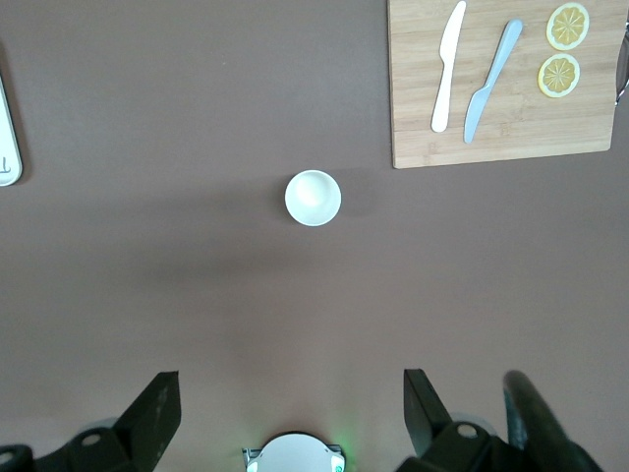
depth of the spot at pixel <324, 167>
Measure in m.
around 0.587 meters

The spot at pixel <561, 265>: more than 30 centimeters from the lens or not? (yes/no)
yes

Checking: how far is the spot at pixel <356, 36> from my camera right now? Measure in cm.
around 53.9 centimeters

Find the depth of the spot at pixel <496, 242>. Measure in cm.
around 62.2 centimeters

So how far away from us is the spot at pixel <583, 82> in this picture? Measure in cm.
around 55.4 centimeters

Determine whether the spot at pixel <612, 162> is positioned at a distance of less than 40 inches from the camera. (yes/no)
yes

